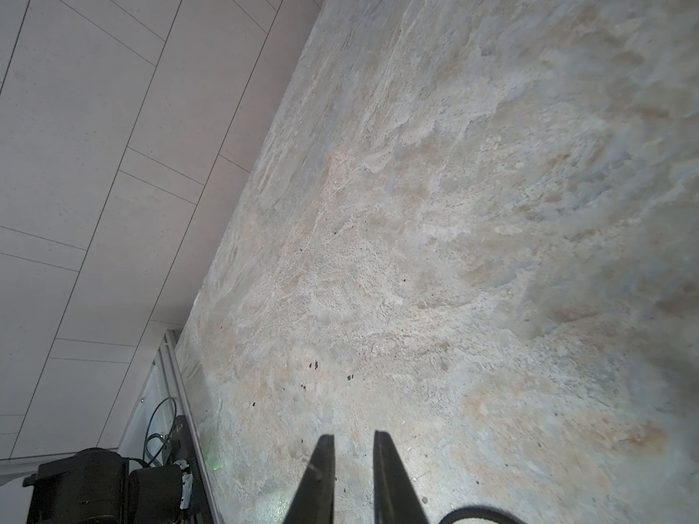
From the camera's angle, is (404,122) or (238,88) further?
(238,88)

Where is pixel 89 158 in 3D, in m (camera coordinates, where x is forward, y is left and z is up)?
(0.463, 0.395, 0.146)

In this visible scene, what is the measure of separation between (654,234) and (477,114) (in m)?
0.146

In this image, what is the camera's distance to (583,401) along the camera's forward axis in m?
0.147

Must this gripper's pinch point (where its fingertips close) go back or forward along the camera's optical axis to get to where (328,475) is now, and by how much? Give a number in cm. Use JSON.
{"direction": "back", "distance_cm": 2.0}

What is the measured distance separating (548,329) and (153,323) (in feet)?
2.186

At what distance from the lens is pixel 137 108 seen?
0.478 meters

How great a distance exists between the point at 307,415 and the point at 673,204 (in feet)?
0.958

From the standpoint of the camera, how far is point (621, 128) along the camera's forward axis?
0.174 meters

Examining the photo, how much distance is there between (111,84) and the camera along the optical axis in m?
0.454

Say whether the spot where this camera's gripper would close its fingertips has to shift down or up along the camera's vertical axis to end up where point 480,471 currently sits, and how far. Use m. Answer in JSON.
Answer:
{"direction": "down", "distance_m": 0.060}

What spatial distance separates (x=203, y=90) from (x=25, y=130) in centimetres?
24.1

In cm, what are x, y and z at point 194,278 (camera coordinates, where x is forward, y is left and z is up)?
(60.4, 31.8, -3.4)

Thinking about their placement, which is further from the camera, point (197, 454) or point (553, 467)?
point (197, 454)

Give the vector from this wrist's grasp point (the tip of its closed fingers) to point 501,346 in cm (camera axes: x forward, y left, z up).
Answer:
(8.9, -9.5, 0.6)

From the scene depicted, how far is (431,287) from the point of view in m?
0.226

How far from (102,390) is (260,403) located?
1.532 ft

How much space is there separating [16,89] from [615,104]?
0.644m

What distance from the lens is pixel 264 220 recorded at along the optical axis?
1.477ft

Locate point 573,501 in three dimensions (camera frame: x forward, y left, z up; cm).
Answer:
(13.7, -11.1, -11.1)

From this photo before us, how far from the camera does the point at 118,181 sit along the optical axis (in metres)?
0.490

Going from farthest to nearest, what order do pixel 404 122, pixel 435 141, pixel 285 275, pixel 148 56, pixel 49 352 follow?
pixel 49 352 > pixel 148 56 > pixel 285 275 > pixel 404 122 > pixel 435 141

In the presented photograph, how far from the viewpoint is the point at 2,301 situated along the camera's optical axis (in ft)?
1.488

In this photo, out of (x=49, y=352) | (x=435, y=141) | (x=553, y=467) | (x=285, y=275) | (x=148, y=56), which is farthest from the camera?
(x=49, y=352)

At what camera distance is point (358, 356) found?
0.255 m

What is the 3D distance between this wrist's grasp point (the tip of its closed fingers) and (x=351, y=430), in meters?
0.165

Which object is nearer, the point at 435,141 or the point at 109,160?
the point at 435,141
